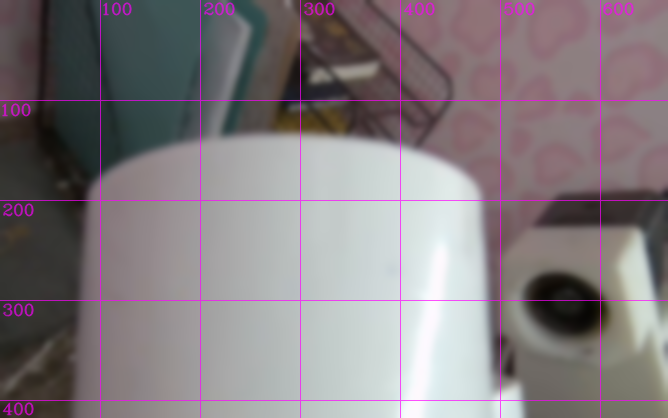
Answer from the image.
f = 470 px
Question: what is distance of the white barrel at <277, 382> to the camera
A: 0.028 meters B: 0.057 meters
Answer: B

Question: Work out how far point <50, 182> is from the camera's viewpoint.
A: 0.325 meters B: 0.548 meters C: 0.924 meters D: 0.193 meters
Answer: B

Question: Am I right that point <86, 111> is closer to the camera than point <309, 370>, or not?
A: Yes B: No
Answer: B

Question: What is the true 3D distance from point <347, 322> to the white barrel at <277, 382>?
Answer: 0.012 meters.

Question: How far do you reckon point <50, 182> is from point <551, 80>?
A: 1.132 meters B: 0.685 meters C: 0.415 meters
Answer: B

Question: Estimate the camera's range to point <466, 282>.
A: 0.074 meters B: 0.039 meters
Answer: A

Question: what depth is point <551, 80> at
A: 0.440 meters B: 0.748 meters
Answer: B

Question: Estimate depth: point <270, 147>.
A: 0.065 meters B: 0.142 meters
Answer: A

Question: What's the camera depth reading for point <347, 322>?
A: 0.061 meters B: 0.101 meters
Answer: A

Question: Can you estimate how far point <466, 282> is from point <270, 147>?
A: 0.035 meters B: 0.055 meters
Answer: A

